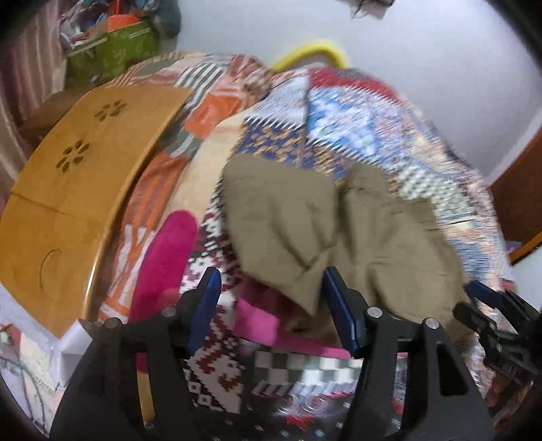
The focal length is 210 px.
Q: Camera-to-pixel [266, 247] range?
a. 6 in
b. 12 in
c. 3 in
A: a
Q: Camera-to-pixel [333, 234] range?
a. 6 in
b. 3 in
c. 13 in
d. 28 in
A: a
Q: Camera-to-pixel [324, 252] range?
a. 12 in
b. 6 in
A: b
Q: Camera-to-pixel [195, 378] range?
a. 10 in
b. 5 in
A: b
